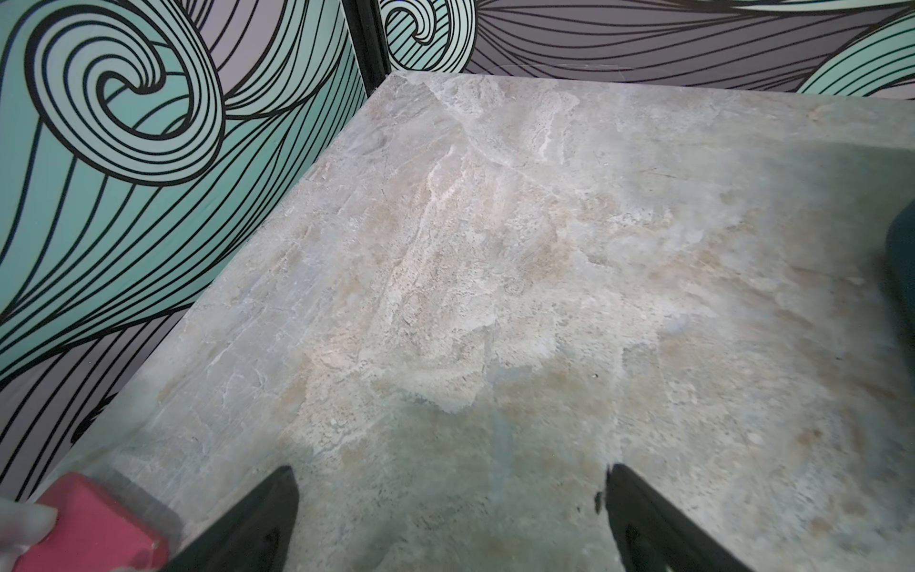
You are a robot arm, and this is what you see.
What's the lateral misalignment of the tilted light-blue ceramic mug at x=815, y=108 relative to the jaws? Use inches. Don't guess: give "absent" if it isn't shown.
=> absent
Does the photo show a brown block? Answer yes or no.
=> No
The red block at x=88, y=525: how far above or below the gripper axis, as the wrist camera sees it? Use inches. Don't guess: give "absent" if it isn't shown.
=> Down: 2 in
